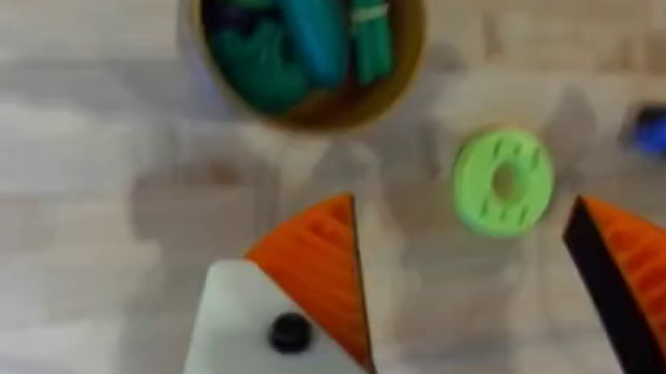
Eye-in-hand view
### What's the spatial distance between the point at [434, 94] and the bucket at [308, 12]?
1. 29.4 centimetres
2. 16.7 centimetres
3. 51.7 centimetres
2.

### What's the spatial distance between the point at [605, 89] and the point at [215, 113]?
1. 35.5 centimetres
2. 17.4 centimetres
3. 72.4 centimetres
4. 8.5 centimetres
1.

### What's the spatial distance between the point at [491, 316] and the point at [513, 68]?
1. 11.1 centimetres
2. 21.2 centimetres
2.

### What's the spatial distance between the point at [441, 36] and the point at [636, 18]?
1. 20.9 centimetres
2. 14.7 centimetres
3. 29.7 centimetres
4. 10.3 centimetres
1.

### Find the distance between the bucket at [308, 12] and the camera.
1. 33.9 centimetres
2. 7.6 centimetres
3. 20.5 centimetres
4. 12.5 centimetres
1.

